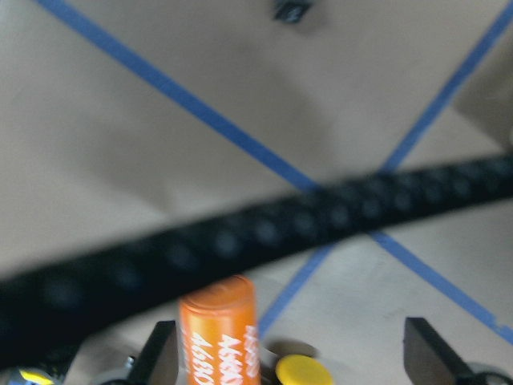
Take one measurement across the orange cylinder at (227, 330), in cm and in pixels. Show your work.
Real size: about 4.6 cm
Endpoints: (182, 334), (257, 329)
Size in the image = sqrt((257 - 182)^2 + (334 - 329)^2) = 75 px
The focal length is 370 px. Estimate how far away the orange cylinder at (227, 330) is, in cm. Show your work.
Depth = focal length * real size / size in the image = 370 * 4.6 / 75 = 22.7 cm
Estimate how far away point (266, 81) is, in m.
0.223
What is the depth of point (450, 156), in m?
0.247
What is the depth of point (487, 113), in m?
0.242
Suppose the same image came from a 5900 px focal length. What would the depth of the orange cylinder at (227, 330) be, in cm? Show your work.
Depth = focal length * real size / size in the image = 5900 * 4.6 / 75 = 361.9 cm
